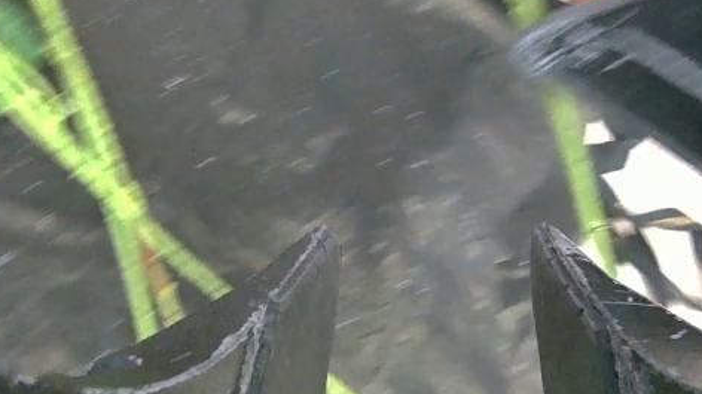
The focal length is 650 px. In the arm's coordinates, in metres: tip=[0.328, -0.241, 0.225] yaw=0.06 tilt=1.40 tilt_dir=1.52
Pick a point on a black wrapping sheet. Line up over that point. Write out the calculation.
Black wrapping sheet: pixel (293, 39)
Spot straight below the gripper: (200, 374)
Error right in the picture ~ 0.020 m
Error up in the picture ~ 0.201 m
Picture right, in the arm's axes = (cos(yaw), sin(yaw)) = (cos(0.06), sin(0.06)) = (0.998, 0.060)
Picture up, in the arm's axes = (-sin(yaw), cos(yaw)) = (-0.060, 0.998)
Move = error right * picture right + error up * picture up = 0.020 * (0.998, 0.060) + 0.201 * (-0.060, 0.998) = (0.008, 0.202) m
Target = tip + move = (0.328, -0.241) + (0.008, 0.202) = (0.336, -0.039) m
Distance to move = sqrt(0.008**2 + 0.202**2) = 0.202 m
Lined up before moving (within 0.02 m)? 0.202 >= 0.02, so no
